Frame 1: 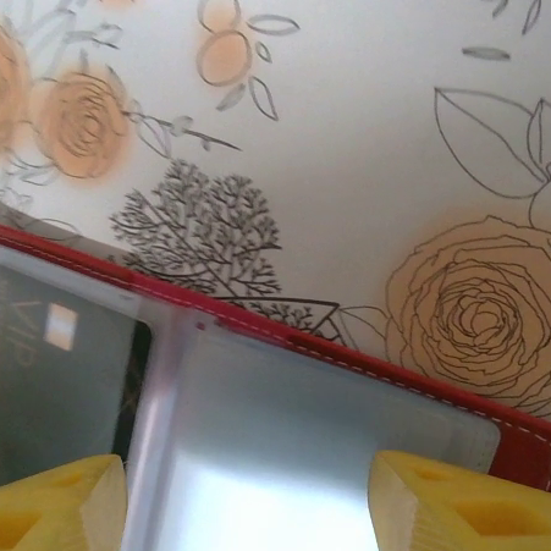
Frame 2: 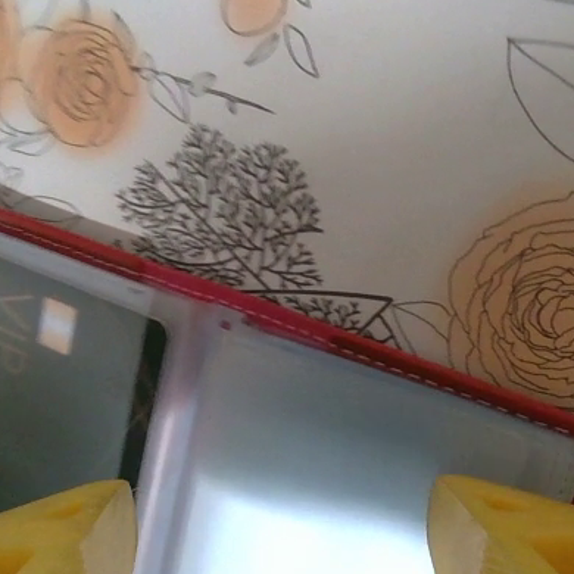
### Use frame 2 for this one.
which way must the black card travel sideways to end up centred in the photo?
Right.

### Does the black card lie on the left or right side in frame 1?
Left.

